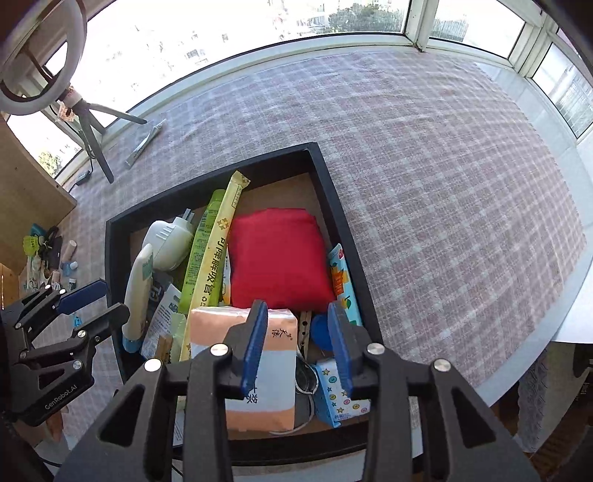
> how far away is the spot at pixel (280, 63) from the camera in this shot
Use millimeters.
Maybe 372 millimeters.
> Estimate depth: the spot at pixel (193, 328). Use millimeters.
The spot at pixel (193, 328) sits about 157 millimeters away.
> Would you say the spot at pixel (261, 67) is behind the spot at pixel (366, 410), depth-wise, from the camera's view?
Yes.
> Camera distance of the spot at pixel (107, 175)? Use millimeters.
320 millimeters from the camera.
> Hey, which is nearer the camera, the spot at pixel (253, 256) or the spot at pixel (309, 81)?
The closer one is the spot at pixel (253, 256).
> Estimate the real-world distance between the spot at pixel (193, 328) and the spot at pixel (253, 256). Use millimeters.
Just about 93 millimeters.
